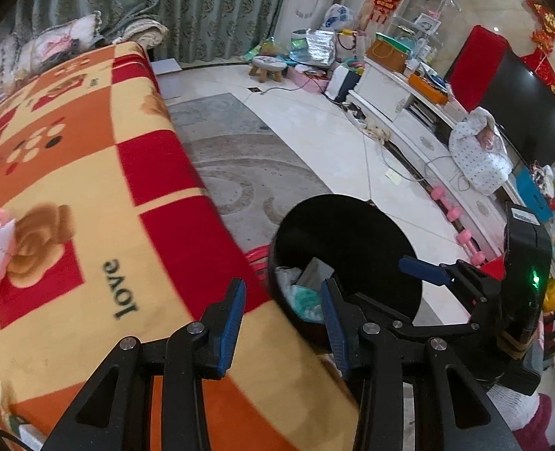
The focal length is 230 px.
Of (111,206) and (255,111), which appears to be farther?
(255,111)

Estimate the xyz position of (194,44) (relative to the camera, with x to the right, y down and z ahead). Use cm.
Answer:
(-71.0, -152.4, 142.0)

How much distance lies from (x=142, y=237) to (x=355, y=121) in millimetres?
1583

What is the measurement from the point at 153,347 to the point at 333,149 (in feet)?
4.134

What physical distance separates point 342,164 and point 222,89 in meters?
0.931

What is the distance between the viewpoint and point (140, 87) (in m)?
0.339

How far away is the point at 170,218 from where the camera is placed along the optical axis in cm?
21.0

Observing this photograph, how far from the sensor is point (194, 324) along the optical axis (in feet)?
0.260

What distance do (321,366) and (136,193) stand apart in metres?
0.251

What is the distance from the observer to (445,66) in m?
1.038

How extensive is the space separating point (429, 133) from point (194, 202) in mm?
1457

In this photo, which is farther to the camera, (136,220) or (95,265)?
(136,220)

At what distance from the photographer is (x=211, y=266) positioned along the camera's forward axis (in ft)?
0.642

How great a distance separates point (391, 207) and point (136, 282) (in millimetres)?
1126

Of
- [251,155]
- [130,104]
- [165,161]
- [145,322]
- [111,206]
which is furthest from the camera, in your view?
[251,155]

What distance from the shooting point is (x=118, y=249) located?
179 mm

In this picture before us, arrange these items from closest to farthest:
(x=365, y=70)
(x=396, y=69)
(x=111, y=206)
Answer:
(x=111, y=206) → (x=396, y=69) → (x=365, y=70)

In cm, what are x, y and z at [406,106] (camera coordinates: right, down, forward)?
(83.0, -77.8, 119.0)

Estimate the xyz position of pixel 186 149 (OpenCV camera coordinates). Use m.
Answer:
(-0.401, -0.337, 0.932)

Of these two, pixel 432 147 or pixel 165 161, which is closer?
pixel 165 161

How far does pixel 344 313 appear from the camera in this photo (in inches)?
3.47

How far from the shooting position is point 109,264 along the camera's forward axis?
0.169 meters

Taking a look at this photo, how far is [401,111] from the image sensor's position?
1.216 meters
